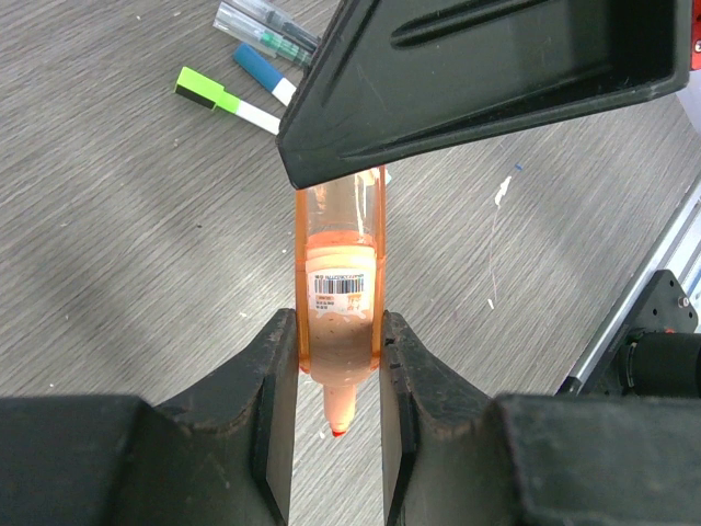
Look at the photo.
<question>What is the depth value of pixel x=450, y=266? Use a full sentence.</question>
<answer>From the viewpoint of this photo, pixel x=450, y=266 is 34.0 centimeters away.</answer>
<question>What's the z-distance of pixel x=57, y=386 from the camera? Use a full sentence.</question>
<answer>The depth of pixel x=57, y=386 is 22.3 centimeters.</answer>
<question>Is pixel x=39, y=261 more in the foreground than pixel x=223, y=39?</question>
<answer>yep</answer>
<question>Which is closer to where the photo was taken from, pixel x=664, y=328 or pixel x=269, y=267? Use a full sentence.</question>
<answer>Measured from the camera, the closer of pixel x=664, y=328 and pixel x=269, y=267 is pixel x=269, y=267.</answer>
<question>Range to pixel x=183, y=192? Use a full sentence.</question>
<answer>The camera is separated from pixel x=183, y=192 by 26.0 centimeters.</answer>
<question>Distance of pixel x=57, y=386 relative to pixel x=664, y=328? Use a full sentence.</question>
<answer>The real-world distance between pixel x=664, y=328 and pixel x=57, y=386 is approximately 47.8 centimeters.</answer>
<question>Please give distance of pixel x=269, y=267 from pixel x=183, y=192. Use a full sentence.</question>
<answer>The vector from pixel x=269, y=267 to pixel x=183, y=192 has a length of 6.4 centimeters.</answer>
